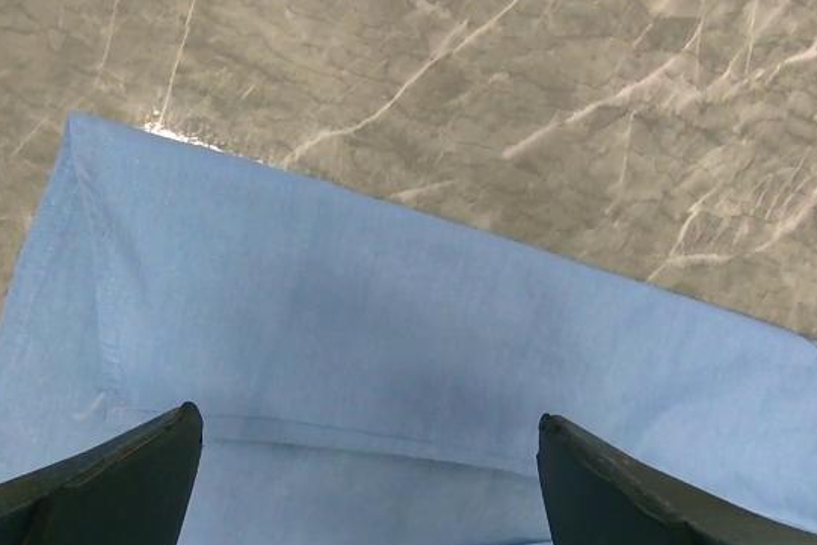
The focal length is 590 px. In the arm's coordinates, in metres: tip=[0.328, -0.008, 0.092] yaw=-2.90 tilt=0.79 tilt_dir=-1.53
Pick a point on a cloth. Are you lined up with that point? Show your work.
Cloth: at (370, 351)
Spot straight below the gripper: (335, 378)
Error right in the picture ≈ 0.014 m
Error up in the picture ≈ 0.010 m
Picture right, in the arm's axes = (cos(yaw), sin(yaw)) = (cos(-2.90), sin(-2.90)) = (-0.971, -0.239)
Picture up, in the arm's axes = (-sin(yaw), cos(yaw)) = (0.239, -0.971)
Move = error right · picture right + error up · picture up = 0.014 · (-0.971, -0.239) + 0.010 · (0.239, -0.971) = (-0.011, -0.013) m
Goal = tip + move = (0.328, -0.008) + (-0.011, -0.013) = (0.317, -0.021) m
Distance to move = √((-0.011)² + (-0.013)²) = 0.017 m
Lined up (within 0.02 m)? 0.017 < 0.02, so yes
